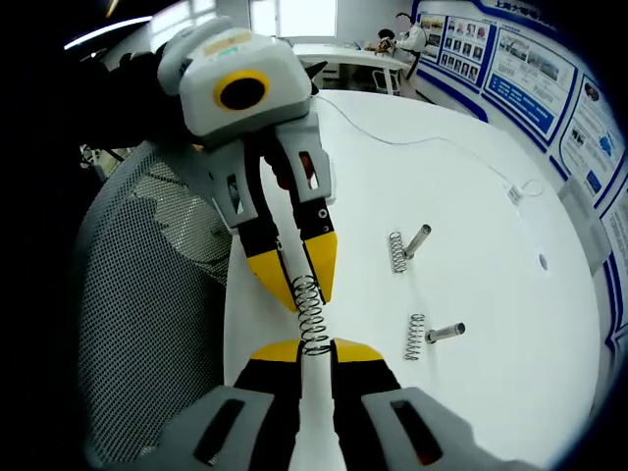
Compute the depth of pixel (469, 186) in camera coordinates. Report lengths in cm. 32.6 cm
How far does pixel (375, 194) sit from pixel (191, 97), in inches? 10.8 in
